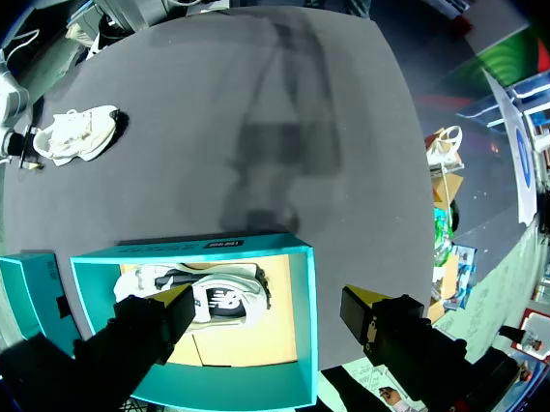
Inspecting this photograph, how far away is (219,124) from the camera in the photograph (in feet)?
1.176

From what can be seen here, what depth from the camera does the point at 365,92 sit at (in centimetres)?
39.1

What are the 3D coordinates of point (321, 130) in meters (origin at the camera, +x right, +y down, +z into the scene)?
(0.091, -0.150, 0.377)

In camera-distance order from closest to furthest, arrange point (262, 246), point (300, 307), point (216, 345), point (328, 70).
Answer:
1. point (262, 246)
2. point (300, 307)
3. point (216, 345)
4. point (328, 70)

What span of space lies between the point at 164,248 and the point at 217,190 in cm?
13.7

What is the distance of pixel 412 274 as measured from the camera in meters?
0.392

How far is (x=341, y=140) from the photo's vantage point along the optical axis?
0.381m

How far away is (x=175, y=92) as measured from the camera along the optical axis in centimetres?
35.0

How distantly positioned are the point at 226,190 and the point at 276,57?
1.043 feet

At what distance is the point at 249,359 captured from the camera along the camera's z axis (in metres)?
0.341

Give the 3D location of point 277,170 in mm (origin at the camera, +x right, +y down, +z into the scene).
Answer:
(5, -64, 367)

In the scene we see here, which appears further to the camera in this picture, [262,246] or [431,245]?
[431,245]

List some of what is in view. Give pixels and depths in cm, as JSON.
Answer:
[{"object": "sneaker", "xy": [198, 291], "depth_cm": 26.0}]

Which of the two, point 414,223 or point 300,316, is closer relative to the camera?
point 300,316

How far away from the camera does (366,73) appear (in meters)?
0.393

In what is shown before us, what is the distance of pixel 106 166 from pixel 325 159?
468 mm

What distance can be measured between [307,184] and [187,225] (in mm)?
234

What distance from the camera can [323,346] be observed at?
365mm
